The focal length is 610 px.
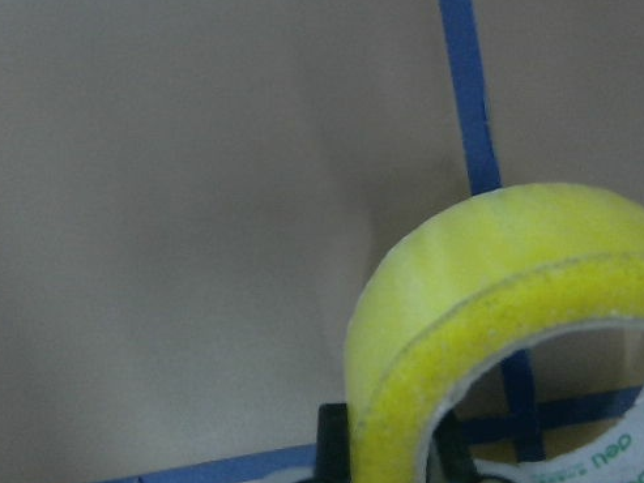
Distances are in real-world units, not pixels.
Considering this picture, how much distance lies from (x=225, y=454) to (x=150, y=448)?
1.06 inches

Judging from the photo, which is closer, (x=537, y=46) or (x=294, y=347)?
(x=537, y=46)

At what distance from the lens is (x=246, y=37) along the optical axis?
19.2 centimetres

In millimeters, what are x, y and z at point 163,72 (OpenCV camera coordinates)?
(-51, -55, 196)

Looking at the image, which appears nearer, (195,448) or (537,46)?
(537,46)

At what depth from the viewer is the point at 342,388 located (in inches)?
8.37

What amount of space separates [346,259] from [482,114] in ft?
0.212

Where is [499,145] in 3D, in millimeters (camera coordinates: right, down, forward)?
(57, -31, 193)

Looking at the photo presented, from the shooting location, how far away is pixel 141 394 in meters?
0.219

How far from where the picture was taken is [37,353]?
0.218 metres

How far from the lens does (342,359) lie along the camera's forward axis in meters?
0.211

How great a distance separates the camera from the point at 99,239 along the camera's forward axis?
8.21 inches

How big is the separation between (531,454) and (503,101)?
12.2 cm

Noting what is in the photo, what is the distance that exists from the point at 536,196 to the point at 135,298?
136mm

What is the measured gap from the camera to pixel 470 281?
0.124 m

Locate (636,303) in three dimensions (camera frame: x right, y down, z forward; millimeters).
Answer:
(61, 12, 116)

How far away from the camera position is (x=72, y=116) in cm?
20.1

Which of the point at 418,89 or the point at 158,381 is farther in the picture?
the point at 158,381

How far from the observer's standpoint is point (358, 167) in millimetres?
198

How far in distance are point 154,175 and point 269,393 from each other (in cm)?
8.5

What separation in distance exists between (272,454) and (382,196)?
0.329 feet
